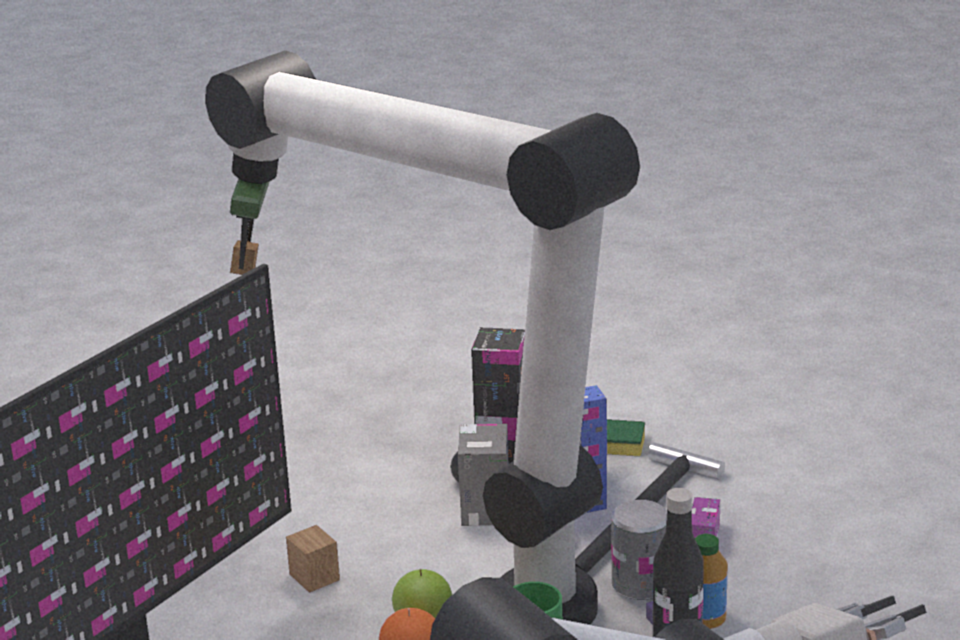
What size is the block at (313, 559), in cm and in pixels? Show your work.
True size ≈ 8.2 cm
Endpoints: (310, 527), (316, 589)
Size in pixels = sqrt((316 - 310)^2 + (589 - 527)^2) = 62 px
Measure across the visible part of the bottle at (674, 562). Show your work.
True size ≈ 5.9 cm
Endpoints: (653, 562), (703, 562)
Size in pixels = 703 - 653 = 50 px
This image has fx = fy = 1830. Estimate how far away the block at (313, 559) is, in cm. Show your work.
Depth = focal length * true size / size in pixels = 1830 * 8.2 / 62 = 242.0 cm
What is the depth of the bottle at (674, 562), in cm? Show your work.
Depth = focal length * true size / size in pixels = 1830 * 5.9 / 50 = 215.9 cm
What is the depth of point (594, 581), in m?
2.33
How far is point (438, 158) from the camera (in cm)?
211.6
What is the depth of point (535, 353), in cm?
211.3
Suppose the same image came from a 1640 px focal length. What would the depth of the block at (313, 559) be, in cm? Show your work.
Depth = focal length * true size / size in pixels = 1640 * 8.2 / 62 = 216.9 cm
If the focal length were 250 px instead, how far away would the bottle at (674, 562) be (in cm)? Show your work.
Depth = focal length * true size / size in pixels = 250 * 5.9 / 50 = 29.5 cm
